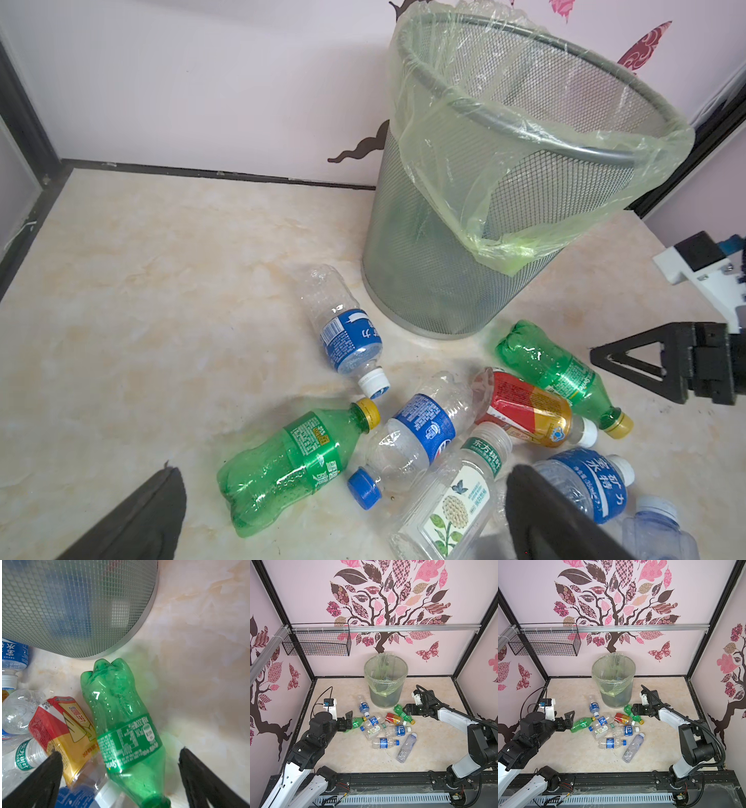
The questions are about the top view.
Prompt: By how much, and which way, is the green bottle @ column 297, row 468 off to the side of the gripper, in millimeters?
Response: left 37 mm

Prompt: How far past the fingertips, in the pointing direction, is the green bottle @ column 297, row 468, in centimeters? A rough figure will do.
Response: 14 cm

